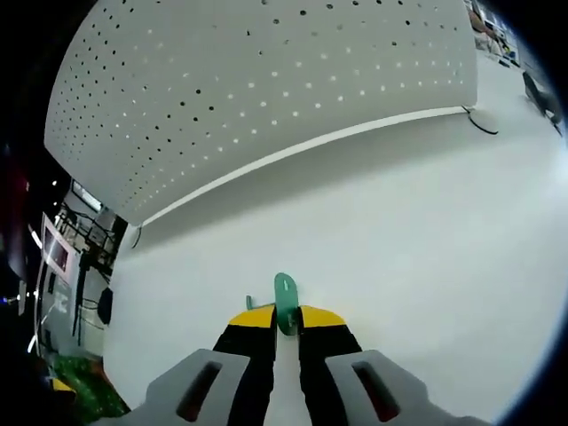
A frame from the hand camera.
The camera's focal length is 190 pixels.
How far away from the viewer does point x=347, y=188 sit? Use centimetres. Answer in JSON. -> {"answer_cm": 16.1}
How far away does point x=254, y=97 sit from the point where this was shot? Use centimetres. Answer in JSON. -> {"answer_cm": 16.1}
I want to know how far point x=308, y=278 is from point x=347, y=188. Use centimetres. Answer in JSON. -> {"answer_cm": 8.6}
